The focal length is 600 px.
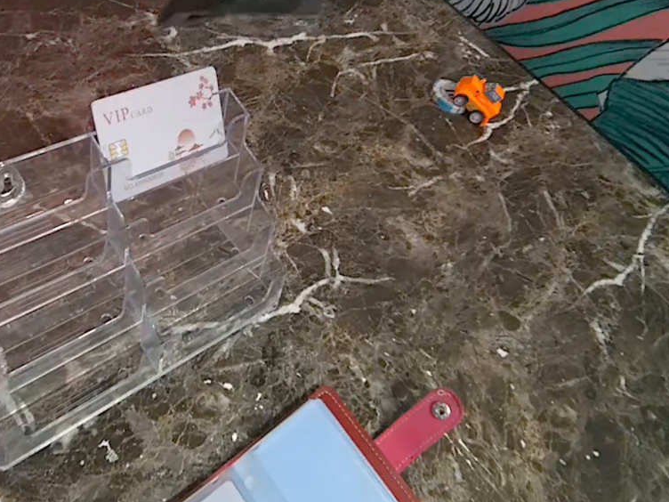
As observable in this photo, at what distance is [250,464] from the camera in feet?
1.110

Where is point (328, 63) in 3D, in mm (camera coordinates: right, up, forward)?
(-10, 175, 598)

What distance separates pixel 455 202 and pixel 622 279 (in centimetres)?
15.1

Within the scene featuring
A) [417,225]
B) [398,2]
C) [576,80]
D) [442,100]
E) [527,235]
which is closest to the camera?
[417,225]

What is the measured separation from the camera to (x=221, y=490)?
32.4 cm

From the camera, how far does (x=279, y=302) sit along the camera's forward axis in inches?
16.47

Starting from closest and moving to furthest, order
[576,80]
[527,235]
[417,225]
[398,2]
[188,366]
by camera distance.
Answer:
[188,366] → [417,225] → [527,235] → [398,2] → [576,80]

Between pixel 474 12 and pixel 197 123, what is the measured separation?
0.589 m

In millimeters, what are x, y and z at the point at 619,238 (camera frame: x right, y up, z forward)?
(247, 14, 604)

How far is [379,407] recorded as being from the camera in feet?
1.327

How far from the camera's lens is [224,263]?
41.5 cm

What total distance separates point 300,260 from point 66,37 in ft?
0.904

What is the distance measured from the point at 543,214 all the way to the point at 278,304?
285 millimetres

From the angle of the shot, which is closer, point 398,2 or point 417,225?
point 417,225

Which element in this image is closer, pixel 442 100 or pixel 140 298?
pixel 140 298

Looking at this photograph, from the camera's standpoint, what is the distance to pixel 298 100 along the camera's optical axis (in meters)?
0.549

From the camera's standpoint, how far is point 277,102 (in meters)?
0.537

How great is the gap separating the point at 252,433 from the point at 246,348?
5.2 centimetres

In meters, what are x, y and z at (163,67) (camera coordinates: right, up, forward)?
(-0.153, 0.153, 0.505)

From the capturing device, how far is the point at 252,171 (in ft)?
1.229

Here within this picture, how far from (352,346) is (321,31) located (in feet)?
1.130

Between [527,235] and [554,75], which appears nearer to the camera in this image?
[527,235]

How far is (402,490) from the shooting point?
371mm
